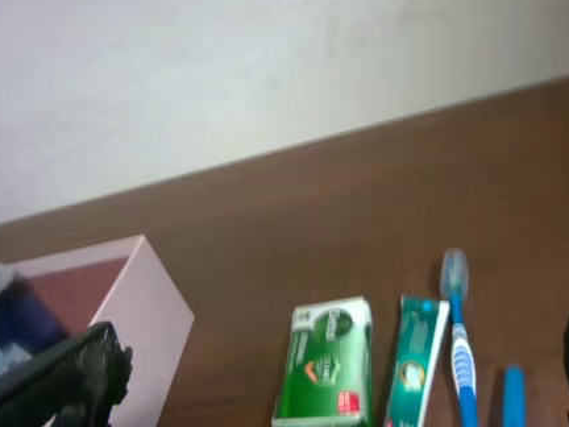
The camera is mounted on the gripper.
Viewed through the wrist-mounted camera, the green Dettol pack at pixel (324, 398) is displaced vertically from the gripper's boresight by 13.4 cm down.
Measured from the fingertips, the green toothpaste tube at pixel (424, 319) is 21.1 cm away.
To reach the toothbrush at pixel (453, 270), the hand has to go right.
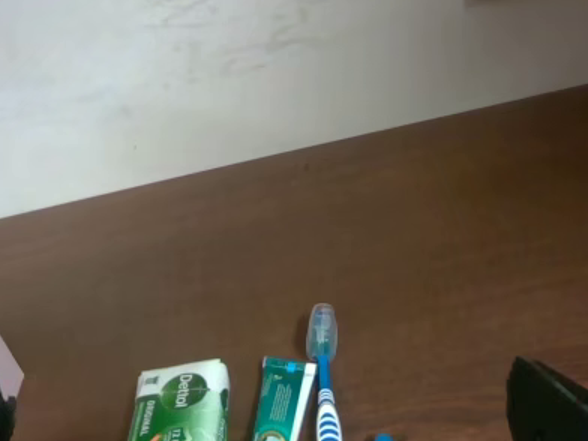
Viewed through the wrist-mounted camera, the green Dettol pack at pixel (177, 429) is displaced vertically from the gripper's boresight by 13.8 cm down.
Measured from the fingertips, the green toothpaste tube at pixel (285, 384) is 20.9 cm away.
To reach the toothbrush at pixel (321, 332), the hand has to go right.
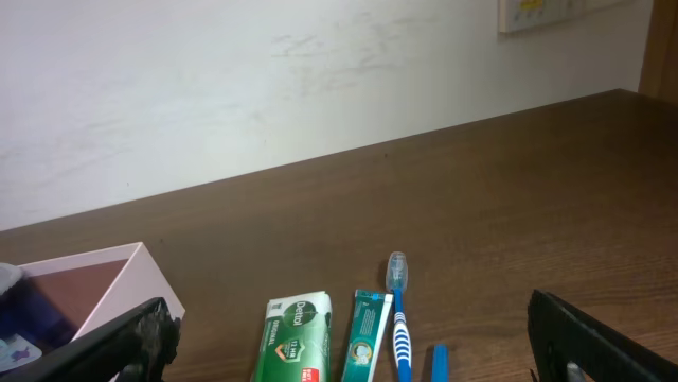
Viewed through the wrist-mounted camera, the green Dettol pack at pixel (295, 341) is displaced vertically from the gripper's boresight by 13.7 cm down.
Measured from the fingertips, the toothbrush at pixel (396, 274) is 22.5 cm away.
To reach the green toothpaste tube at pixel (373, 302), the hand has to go right.
